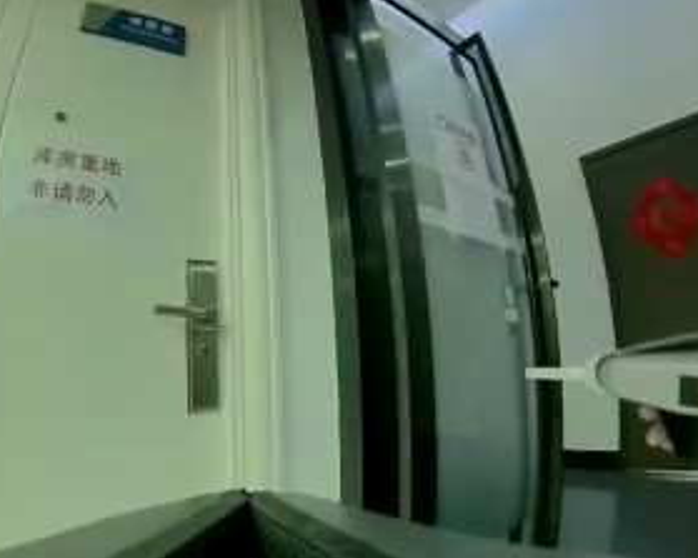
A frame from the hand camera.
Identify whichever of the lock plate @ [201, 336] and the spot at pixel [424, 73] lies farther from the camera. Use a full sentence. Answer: Comparing the spot at pixel [424, 73] and the lock plate @ [201, 336], the more distant object is the spot at pixel [424, 73].
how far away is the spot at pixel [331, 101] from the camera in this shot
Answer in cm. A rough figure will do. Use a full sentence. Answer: Relative to the camera, the spot at pixel [331, 101] sits at a depth of 118 centimetres.
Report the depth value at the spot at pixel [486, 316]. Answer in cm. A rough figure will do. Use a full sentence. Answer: The camera is separated from the spot at pixel [486, 316] by 126 centimetres.
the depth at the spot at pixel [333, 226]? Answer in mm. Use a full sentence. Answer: The spot at pixel [333, 226] has a depth from the camera of 1087 millimetres.
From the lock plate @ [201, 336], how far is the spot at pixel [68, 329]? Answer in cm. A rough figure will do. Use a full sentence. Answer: Measured in 3D, the distance from the lock plate @ [201, 336] to the spot at pixel [68, 329] is 28 centimetres.
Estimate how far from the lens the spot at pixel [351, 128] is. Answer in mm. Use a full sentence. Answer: In camera coordinates, the spot at pixel [351, 128] has a depth of 1175 millimetres.
